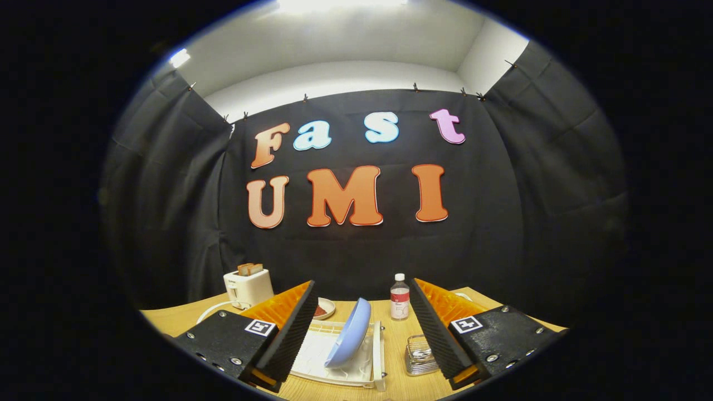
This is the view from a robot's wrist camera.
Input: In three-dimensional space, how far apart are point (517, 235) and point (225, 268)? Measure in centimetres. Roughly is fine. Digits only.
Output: 162
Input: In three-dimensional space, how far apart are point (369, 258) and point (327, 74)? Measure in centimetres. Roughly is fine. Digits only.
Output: 164
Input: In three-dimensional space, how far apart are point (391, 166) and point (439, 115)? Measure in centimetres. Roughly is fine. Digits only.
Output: 50
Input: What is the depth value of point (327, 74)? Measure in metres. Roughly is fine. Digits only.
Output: 1.13
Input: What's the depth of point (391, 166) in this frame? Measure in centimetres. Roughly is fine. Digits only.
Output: 82
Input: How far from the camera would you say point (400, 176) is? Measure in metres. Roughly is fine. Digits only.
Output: 0.80
